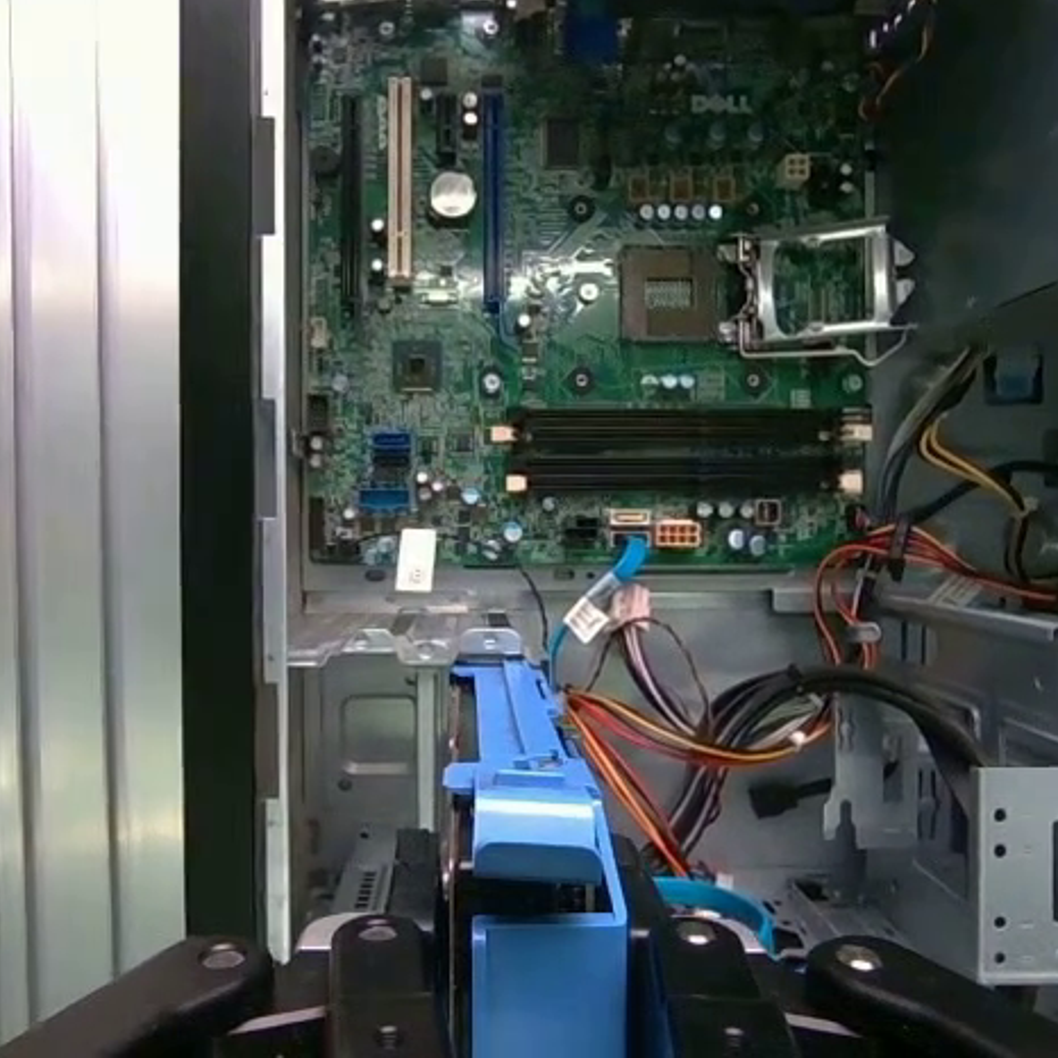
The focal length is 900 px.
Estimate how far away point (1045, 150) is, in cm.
27.9
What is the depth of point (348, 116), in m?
0.39
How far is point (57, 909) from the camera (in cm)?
41.4
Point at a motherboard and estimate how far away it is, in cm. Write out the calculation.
Pixel: (536, 389)
Endpoints: (583, 561), (587, 43)
Apparent span = sqrt((587 - 583)**2 + (561 - 43)**2) = 518 px
True span ~ 22.5 cm
Distance from the camera = focal length * true span / apparent span = 900 * 22.5 / 518 = 39.1 cm
